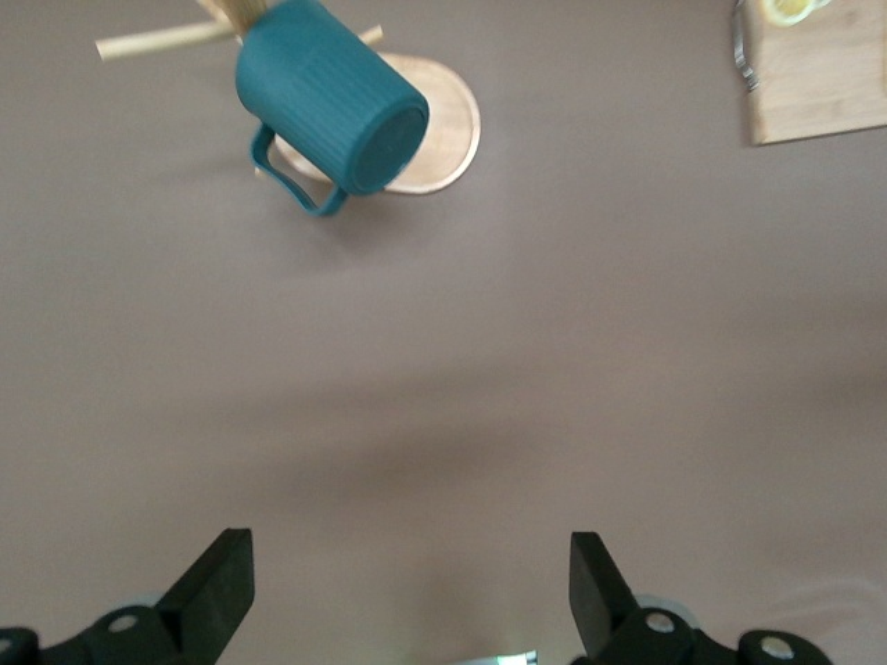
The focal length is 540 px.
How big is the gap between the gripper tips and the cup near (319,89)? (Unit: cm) 26.1 centimeters
